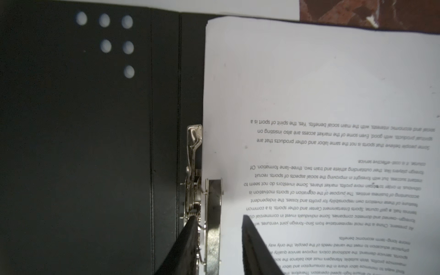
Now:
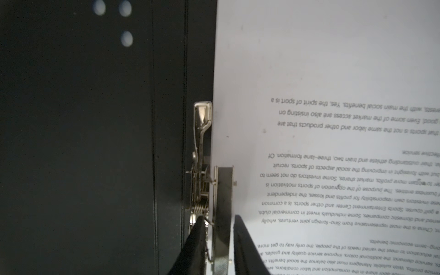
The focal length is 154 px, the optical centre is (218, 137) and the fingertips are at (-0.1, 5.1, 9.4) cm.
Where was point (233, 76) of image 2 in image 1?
[219, 103]
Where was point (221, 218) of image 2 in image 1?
[211, 224]
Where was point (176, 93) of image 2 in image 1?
[172, 116]
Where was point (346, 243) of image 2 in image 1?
[320, 240]
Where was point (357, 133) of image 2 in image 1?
[321, 146]
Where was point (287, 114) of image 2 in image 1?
[264, 132]
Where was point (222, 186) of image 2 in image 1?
[212, 195]
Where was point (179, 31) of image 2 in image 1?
[174, 66]
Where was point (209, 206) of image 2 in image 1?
[200, 213]
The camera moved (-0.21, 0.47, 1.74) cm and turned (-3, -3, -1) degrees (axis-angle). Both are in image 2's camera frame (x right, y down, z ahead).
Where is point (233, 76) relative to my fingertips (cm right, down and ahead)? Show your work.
In image 1: (219, 103)
Lens distortion: small
Corrected for the turn = (219, 103) rotated by (3, 3, 1) degrees = (228, 94)
Shift in y = 94 - 76 = 18 px
Pixels from centre = 94 - 137 = -43 px
Depth = (focal length * move down - pixels from centre * move ahead) / shift = (154 * 0.47 - (-43) * 1.74) / 18 = (72.38 - (-74.82)) / 18 = 147.2 / 18 = 8.2 cm
Right of the camera ≈ 0.8 cm
Down from the camera ≈ -3.0 cm
From the fingertips = (right, down, depth) - fingertips = (0.8, -3.0, 8.2) - (-0.1, 5.1, 9.4) = (0.9, -8.1, -1.2) cm
Between the fingers? no
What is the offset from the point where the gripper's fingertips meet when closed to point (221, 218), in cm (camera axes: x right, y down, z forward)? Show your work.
In image 1: (211, 224)
Lens distortion: small
Corrected for the turn = (211, 224) rotated by (3, 3, 1) degrees = (218, 213)
Shift in y = 213 - 218 = -5 px, too small to triangulate
Depth ≈ 9.2 cm
Right of the camera ≈ 0.1 cm
Down from the camera ≈ 4.6 cm
From the fingertips = (right, down, depth) - fingertips = (0.1, 4.6, 9.2) - (-0.1, 5.1, 9.4) = (0.2, -0.5, -0.2) cm
Between the fingers? yes
